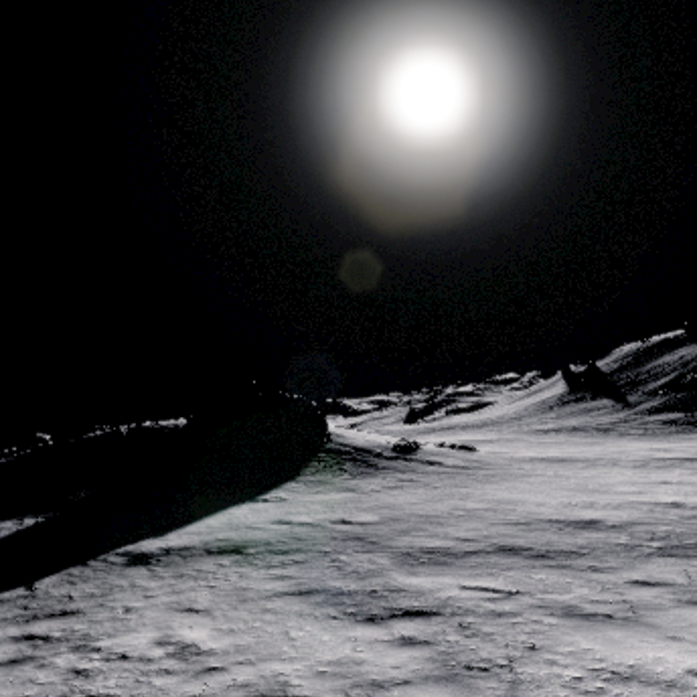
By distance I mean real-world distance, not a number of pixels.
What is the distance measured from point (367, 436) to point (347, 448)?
4.67m

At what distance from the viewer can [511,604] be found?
9.10m

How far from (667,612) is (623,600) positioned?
0.60 m

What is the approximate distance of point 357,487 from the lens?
72.5 feet

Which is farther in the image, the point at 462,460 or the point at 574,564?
the point at 462,460

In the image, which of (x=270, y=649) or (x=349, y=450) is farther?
(x=349, y=450)

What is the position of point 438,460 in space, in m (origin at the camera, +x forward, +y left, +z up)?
(28.53, -3.92, -5.01)

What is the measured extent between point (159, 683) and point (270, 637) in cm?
165

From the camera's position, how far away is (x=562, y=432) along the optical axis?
50.6m

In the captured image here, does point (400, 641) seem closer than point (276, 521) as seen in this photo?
Yes

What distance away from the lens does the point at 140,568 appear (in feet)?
44.2

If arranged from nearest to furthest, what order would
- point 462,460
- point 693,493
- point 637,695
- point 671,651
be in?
point 637,695 → point 671,651 → point 693,493 → point 462,460

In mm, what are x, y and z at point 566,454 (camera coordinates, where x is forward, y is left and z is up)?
(34550, -11450, -5737)

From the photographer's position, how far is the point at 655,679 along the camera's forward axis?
254 inches

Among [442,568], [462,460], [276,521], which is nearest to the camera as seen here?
[442,568]

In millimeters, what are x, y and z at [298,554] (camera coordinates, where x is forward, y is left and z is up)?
(13352, 1014, -4231)

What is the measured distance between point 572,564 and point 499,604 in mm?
2670

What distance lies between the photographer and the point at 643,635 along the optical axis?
7.67 meters

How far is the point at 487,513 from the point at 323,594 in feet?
23.9

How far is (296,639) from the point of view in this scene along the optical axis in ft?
27.7

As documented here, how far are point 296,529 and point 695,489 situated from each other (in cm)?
1207

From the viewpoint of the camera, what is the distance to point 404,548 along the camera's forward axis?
13.2 metres

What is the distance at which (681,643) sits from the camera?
7.36 meters
